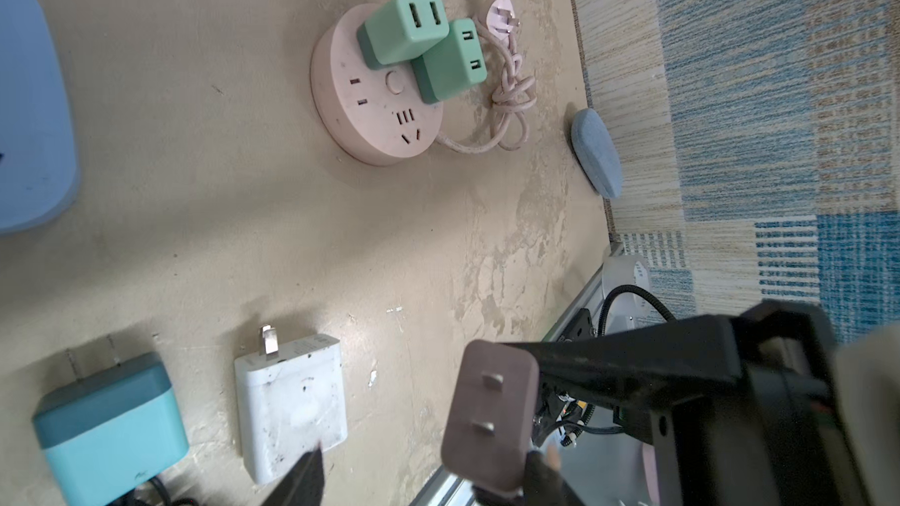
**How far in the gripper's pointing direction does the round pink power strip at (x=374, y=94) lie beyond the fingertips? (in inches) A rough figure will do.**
The round pink power strip at (x=374, y=94) is 7 inches ahead.

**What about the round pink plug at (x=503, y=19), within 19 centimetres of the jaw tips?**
no

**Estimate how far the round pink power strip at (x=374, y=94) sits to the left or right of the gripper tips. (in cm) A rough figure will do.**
It's 4 centimetres left.

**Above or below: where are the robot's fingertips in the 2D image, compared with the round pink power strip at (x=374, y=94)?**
In the 2D image, the robot's fingertips are below the round pink power strip at (x=374, y=94).

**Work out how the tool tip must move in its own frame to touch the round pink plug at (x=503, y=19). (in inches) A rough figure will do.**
Using the gripper's own axes, the move from the fingertips to the round pink plug at (x=503, y=19) is 3 inches right, 5 inches up and 14 inches forward.

